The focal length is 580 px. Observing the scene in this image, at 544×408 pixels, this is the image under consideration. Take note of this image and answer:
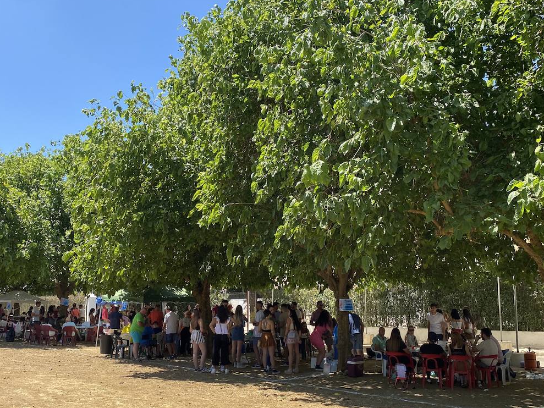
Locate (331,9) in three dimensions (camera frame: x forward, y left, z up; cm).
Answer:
(913, -95, 307)

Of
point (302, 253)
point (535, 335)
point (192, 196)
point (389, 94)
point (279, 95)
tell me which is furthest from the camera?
point (535, 335)

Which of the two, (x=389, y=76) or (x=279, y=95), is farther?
(x=279, y=95)

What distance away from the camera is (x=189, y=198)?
13.5 metres

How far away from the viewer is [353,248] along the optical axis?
9.30 meters

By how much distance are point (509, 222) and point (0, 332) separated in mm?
25334

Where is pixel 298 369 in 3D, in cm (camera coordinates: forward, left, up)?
(1456, -69, -420)

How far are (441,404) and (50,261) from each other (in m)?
20.0

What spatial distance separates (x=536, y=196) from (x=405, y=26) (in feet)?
9.19

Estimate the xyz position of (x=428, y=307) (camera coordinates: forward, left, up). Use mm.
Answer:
(22522, -6164, -4070)

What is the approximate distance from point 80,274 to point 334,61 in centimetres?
1280

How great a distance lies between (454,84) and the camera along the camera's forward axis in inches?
329

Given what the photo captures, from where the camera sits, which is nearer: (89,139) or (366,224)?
(366,224)

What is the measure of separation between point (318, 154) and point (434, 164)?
1470 mm

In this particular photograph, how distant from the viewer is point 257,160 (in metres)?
10.9

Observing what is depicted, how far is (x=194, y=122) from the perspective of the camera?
12287 mm

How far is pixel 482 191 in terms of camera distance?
25.0 feet

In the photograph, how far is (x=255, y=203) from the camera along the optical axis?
1024 cm

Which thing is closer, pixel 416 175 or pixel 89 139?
pixel 416 175

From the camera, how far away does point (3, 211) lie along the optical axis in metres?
24.4

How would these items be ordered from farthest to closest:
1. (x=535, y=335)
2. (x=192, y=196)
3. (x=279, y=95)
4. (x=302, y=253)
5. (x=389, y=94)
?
(x=535, y=335)
(x=192, y=196)
(x=302, y=253)
(x=279, y=95)
(x=389, y=94)

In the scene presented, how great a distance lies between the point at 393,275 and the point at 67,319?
17656mm

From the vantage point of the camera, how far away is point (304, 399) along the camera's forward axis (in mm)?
10210
